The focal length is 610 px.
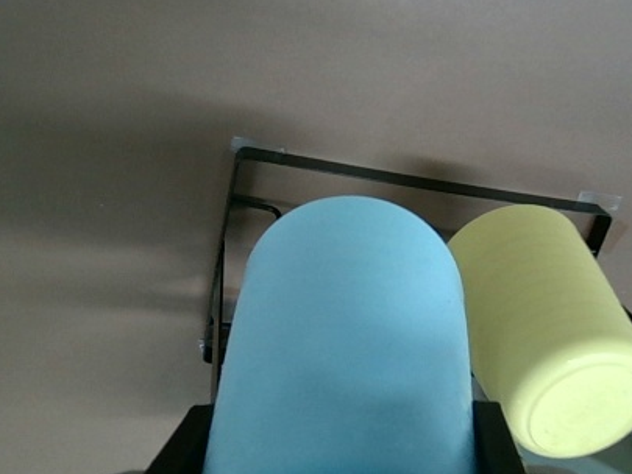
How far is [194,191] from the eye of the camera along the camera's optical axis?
33.0 centimetres

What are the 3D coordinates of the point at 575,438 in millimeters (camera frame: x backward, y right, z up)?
(-225, 99, -77)

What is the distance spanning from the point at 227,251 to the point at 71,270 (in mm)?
83

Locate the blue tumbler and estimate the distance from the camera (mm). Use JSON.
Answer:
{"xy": [339, 381], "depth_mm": 119}

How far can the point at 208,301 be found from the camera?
0.366 metres

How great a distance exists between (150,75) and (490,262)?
0.600 ft

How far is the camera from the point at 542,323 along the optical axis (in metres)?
0.221

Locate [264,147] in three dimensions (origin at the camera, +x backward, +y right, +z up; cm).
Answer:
(-32.2, -2.7, 4.8)

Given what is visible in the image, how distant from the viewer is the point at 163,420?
1.326 ft

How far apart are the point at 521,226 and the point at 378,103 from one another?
10.6 centimetres

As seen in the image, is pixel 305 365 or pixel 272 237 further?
pixel 272 237

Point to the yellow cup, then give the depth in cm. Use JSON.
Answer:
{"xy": [553, 326], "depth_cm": 21.8}

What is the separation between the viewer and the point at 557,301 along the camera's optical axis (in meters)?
0.225

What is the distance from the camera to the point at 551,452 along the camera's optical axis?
22.7 cm

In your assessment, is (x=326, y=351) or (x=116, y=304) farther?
(x=116, y=304)

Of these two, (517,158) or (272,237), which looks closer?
(272,237)

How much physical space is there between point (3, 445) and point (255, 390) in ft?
1.099

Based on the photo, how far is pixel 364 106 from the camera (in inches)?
12.55

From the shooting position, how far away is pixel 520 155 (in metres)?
0.346
